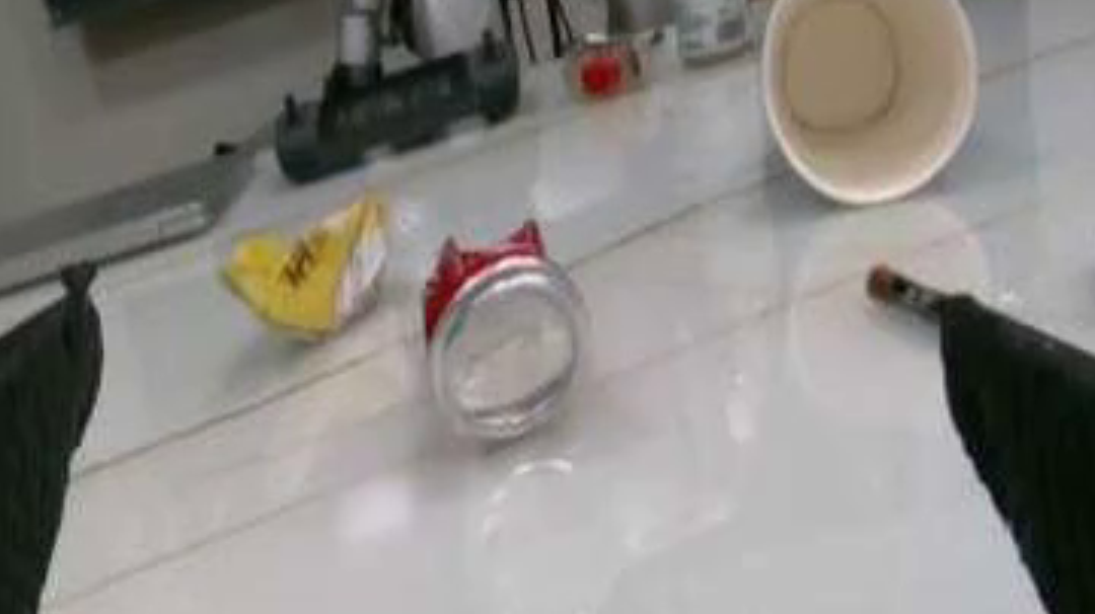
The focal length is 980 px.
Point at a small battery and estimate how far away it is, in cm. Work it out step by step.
Position in the image: (503, 308)
Endpoints: (428, 346), (584, 320)
Apparent size = √((584 - 428)² + (346 - 320)²) = 158 px
True size ≈ 5.6 cm
Depth = focal length × true size / apparent size = 980 × 5.6 / 158 = 34.7 cm
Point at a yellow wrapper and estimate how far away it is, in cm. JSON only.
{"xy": [308, 284], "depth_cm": 49.6}
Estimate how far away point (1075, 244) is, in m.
0.373
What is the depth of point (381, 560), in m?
0.333
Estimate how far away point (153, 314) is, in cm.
63.8
